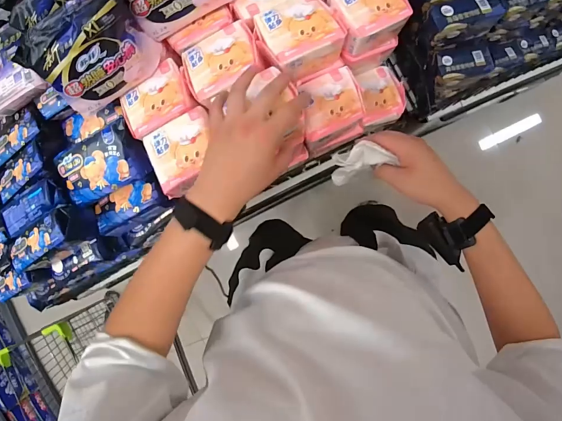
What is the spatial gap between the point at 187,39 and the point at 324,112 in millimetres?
234

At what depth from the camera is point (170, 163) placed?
0.486 metres

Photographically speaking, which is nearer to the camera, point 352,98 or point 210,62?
point 210,62

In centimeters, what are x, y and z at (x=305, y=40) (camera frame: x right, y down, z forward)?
(3.2, -23.0, 44.8)

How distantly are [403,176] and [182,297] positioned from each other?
0.956 feet

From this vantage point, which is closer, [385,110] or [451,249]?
[451,249]

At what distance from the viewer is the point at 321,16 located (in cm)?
44.7

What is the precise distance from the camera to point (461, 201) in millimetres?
394

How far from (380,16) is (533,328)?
17.56 inches

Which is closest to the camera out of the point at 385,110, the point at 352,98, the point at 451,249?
the point at 451,249

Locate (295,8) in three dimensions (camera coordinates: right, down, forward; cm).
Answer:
(1.9, -28.1, 44.7)

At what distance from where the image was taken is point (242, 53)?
0.460 meters

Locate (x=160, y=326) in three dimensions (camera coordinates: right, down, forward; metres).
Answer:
(-0.132, 0.125, 0.365)

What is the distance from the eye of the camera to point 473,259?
0.381 meters

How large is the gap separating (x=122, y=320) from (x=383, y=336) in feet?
0.887

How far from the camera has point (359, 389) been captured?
0.745 ft

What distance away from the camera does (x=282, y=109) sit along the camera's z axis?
1.308 feet

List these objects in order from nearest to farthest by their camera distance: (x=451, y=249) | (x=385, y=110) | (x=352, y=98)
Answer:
(x=451, y=249) < (x=352, y=98) < (x=385, y=110)

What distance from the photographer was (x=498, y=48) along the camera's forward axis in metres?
0.579

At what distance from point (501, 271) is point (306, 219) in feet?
3.725

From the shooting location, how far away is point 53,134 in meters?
0.542

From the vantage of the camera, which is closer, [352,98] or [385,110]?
[352,98]

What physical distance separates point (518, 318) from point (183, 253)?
38.1cm
